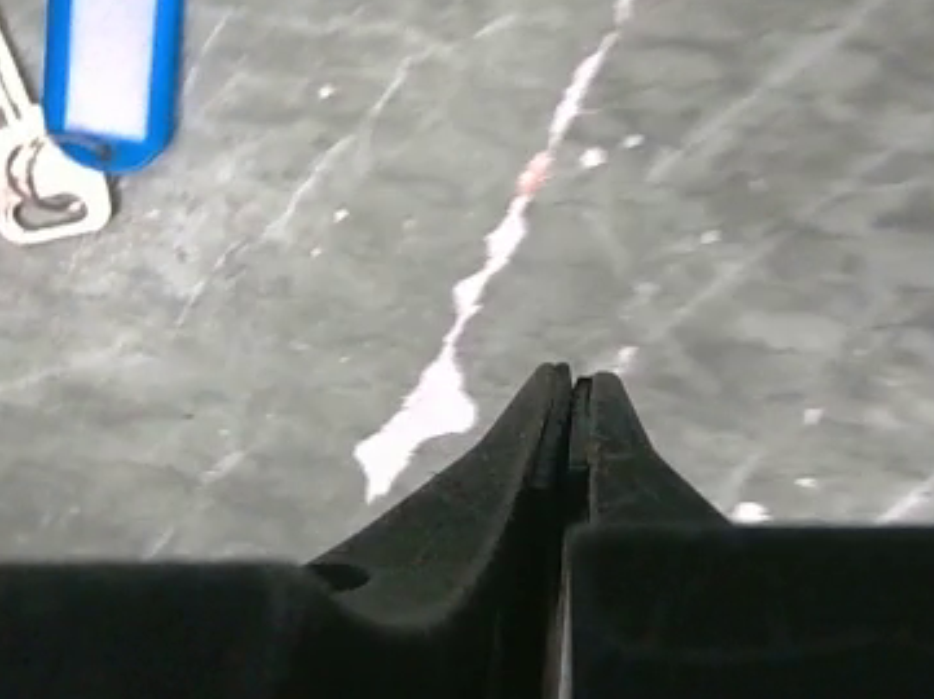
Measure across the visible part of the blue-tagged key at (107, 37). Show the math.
Actual size ≈ 2.3 cm
Edge pixels: (48, 34), (180, 41)
Apparent size = sqrt((180 - 48)^2 + (41 - 34)^2) = 132 px
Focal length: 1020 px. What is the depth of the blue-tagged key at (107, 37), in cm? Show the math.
Depth = focal length * actual size / apparent size = 1020 * 2.3 / 132 = 17.8 cm
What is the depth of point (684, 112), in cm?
20.9
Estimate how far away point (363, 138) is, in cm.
20.1
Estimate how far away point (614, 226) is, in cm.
21.5
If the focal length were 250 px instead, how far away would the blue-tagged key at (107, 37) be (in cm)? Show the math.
Depth = focal length * actual size / apparent size = 250 * 2.3 / 132 = 4.4 cm
